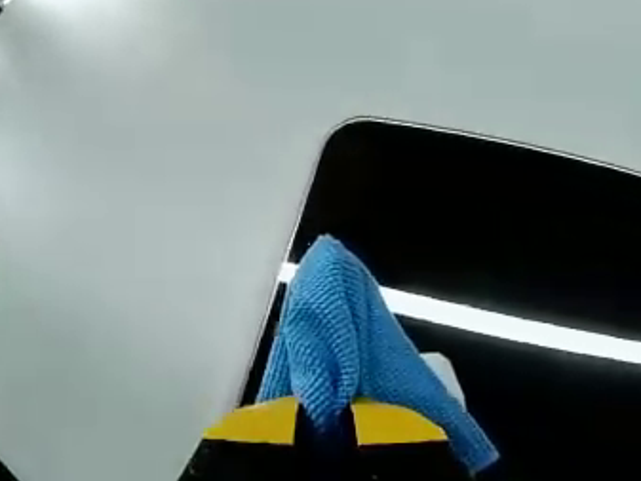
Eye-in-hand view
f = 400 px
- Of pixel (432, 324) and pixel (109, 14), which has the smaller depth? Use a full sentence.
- When pixel (432, 324) and pixel (109, 14) are compared by distance to the camera, the closer is pixel (432, 324).
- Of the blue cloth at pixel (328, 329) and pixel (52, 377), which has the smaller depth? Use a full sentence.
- When the blue cloth at pixel (328, 329) and pixel (52, 377) are compared by distance to the camera, the closer is the blue cloth at pixel (328, 329).
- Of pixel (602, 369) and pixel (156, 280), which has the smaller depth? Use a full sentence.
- When pixel (602, 369) and pixel (156, 280) are compared by distance to the camera, the closer is pixel (602, 369).
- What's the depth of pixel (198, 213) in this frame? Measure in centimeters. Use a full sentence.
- From the viewpoint of this photo, pixel (198, 213) is 17.4 cm away.
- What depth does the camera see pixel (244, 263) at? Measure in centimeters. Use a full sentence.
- From the lens, pixel (244, 263) is about 16.1 cm away.
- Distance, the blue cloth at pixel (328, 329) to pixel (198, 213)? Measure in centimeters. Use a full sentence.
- The 3D distance between the blue cloth at pixel (328, 329) and pixel (198, 213) comes to 9.4 cm.
